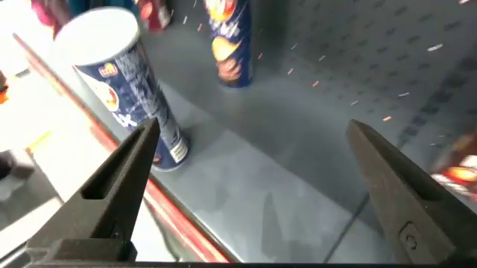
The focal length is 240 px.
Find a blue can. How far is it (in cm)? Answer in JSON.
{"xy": [229, 11], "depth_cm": 32.4}
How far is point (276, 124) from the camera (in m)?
0.385
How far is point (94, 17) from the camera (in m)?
0.218
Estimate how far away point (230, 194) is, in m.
0.329
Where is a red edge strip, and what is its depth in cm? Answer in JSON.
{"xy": [192, 239], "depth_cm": 31.3}
